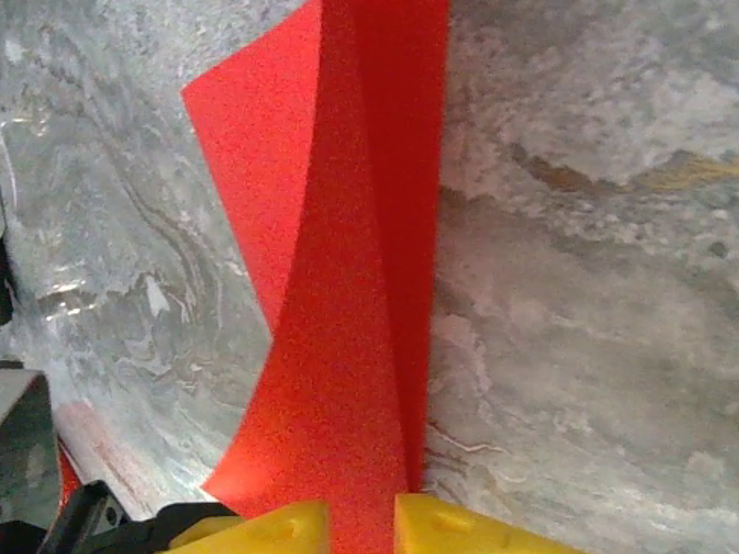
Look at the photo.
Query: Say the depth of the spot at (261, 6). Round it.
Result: 6 in
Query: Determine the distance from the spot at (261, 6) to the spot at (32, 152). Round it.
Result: 10 in
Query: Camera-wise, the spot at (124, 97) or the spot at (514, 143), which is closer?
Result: The spot at (514, 143)
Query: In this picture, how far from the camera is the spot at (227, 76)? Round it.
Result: 6 in
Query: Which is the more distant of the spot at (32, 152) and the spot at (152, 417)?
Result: The spot at (32, 152)
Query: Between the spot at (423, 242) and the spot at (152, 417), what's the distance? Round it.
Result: 9 in
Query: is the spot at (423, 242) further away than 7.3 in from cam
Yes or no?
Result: No
